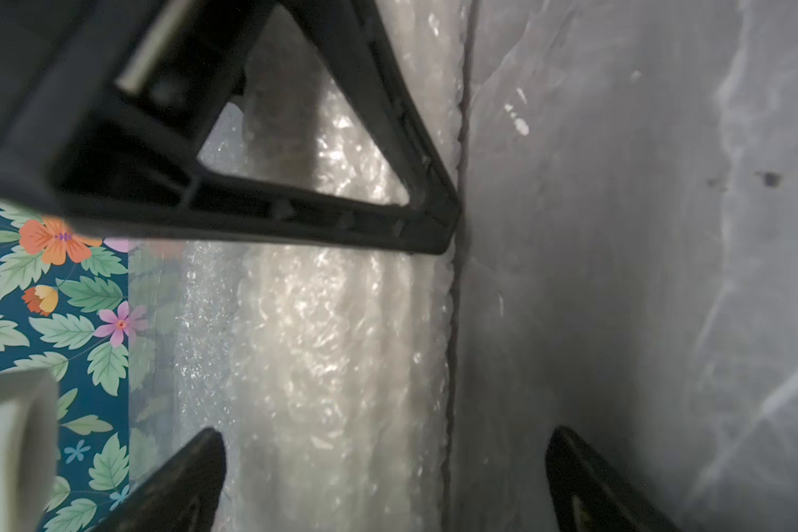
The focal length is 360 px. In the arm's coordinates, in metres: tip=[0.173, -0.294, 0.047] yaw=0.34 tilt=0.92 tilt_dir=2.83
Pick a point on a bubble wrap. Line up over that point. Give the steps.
Bubble wrap: pixel (293, 349)
Spot straight below the gripper: (428, 426)
Gap right in the picture ~ -0.020 m
Gap up in the picture ~ 0.024 m
Picture right, in the arm's axes = (cos(yaw), sin(yaw)) = (cos(0.34), sin(0.34)) = (0.943, 0.333)
Picture up, in the arm's axes = (-sin(yaw), cos(yaw)) = (-0.333, 0.943)
Move = gap right * picture right + gap up * picture up = -0.020 * (0.943, 0.333) + 0.024 * (-0.333, 0.943) = (-0.027, 0.016) m
Target = tip + move = (0.173, -0.294) + (-0.027, 0.016) = (0.146, -0.278) m
Distance to move = sqrt((-0.027)**2 + 0.016**2) = 0.031 m
Lined up already (within 0.02 m)? 0.031 >= 0.02, so no
